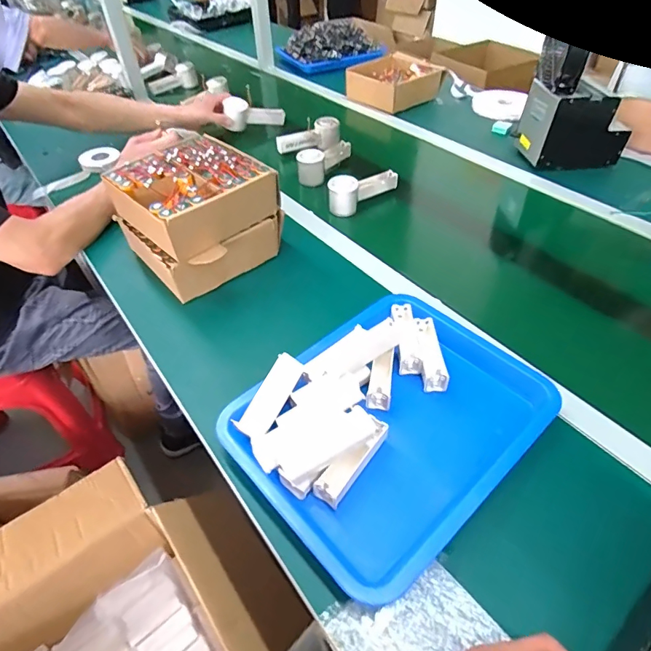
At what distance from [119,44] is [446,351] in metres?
1.327

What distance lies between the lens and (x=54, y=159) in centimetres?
111.9

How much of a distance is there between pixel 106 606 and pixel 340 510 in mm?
642

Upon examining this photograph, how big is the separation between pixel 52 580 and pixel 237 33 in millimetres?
2227

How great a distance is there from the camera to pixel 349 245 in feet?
2.484

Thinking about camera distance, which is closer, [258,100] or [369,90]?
[369,90]

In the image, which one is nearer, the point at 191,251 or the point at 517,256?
the point at 191,251

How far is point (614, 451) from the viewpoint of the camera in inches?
18.45

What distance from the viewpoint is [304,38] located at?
1.578m

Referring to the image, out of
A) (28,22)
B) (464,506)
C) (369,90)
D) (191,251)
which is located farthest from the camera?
(28,22)

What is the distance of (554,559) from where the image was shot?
0.417m

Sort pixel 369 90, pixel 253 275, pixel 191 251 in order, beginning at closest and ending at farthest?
pixel 191 251, pixel 253 275, pixel 369 90

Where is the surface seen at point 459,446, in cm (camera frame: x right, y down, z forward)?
(15.6, 14.0, 50.9)

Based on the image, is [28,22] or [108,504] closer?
[108,504]

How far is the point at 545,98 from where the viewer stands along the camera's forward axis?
0.922 meters

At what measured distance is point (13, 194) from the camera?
1.519 m

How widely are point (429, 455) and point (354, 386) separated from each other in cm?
11.6

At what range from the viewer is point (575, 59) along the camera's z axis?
83.9 centimetres

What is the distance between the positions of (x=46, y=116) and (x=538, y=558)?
127.4 cm

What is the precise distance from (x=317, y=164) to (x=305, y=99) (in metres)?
0.868

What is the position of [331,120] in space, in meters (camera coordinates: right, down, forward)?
(0.015, -0.495, 1.061)

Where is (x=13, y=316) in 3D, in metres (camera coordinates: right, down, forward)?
(-0.618, -0.018, 0.870)

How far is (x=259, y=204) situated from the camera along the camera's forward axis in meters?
0.680
